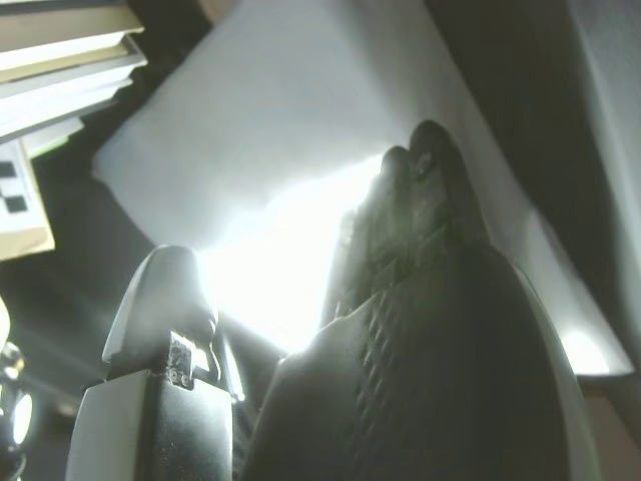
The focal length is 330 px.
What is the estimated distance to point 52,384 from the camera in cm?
63.2

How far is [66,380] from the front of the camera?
25.55 inches

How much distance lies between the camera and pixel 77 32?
195 millimetres

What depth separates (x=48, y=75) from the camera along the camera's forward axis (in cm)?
20.1

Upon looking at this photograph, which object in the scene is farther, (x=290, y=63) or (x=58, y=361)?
(x=58, y=361)

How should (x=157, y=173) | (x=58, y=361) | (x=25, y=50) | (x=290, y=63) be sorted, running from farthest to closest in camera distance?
(x=58, y=361) → (x=157, y=173) → (x=290, y=63) → (x=25, y=50)

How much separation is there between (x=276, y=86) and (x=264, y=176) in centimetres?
10.4

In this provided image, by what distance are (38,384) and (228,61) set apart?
70.1cm

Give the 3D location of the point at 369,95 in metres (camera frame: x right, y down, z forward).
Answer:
(0.025, -0.155, 0.318)

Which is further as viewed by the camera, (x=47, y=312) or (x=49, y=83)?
(x=47, y=312)

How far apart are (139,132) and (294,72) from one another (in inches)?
9.59

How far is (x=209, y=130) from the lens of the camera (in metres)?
0.391

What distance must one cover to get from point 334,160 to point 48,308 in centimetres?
64.8

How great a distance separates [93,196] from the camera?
53.1 cm

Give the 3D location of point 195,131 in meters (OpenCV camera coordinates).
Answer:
(-0.178, -0.150, 0.399)

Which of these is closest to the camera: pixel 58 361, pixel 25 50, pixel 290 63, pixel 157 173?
pixel 25 50

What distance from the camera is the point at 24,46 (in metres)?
0.172

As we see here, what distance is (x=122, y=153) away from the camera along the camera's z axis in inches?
18.12

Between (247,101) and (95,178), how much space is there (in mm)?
326

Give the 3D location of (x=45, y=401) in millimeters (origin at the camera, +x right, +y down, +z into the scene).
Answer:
(-576, 282, 623)

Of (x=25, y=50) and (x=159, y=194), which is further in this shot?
(x=159, y=194)

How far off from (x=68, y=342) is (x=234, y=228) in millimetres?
486

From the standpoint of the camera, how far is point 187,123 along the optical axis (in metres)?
0.396
